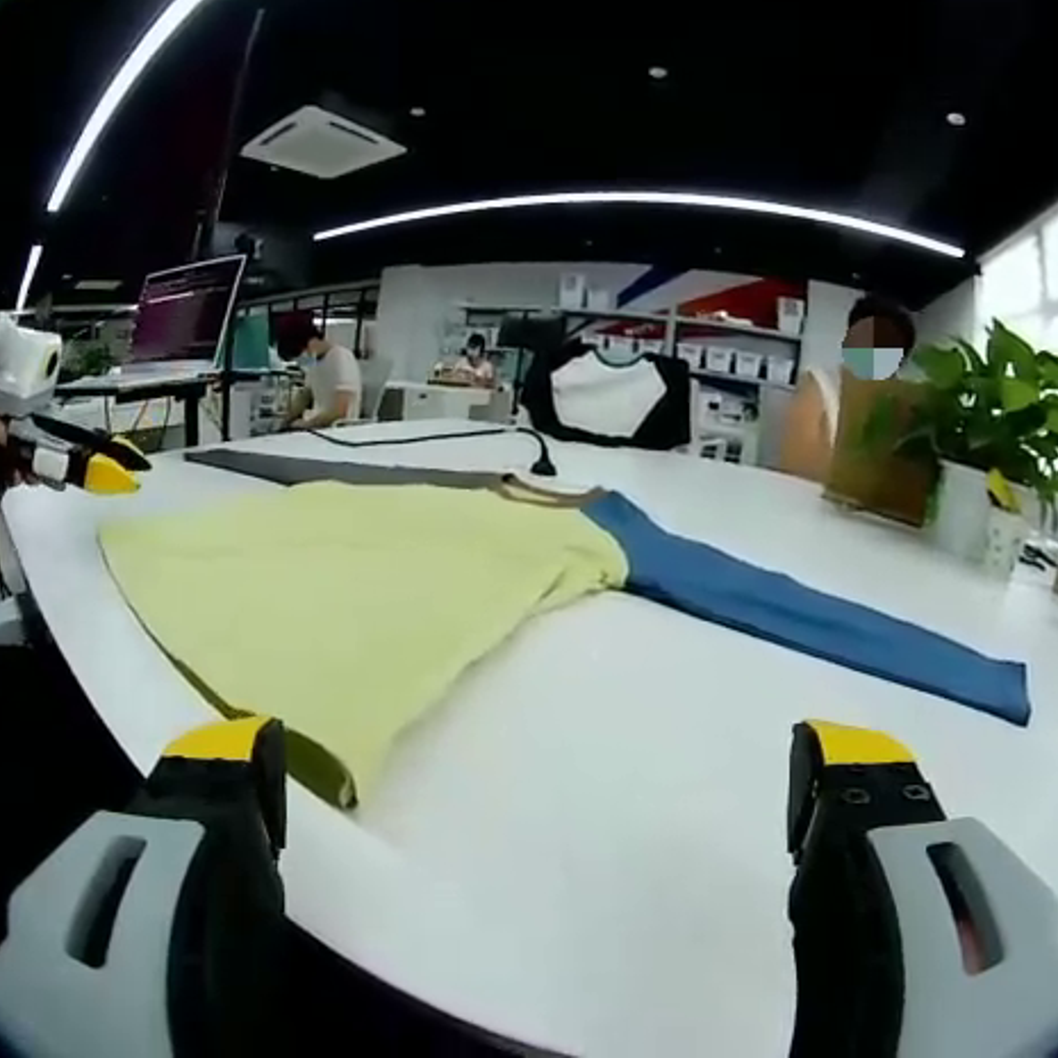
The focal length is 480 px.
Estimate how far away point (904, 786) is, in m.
0.061
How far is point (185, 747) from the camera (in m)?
0.073
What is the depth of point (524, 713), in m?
0.184
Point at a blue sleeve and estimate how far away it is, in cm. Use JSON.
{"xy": [683, 574], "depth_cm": 34.0}
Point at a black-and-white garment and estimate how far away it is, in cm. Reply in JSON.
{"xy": [585, 399], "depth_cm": 127.6}
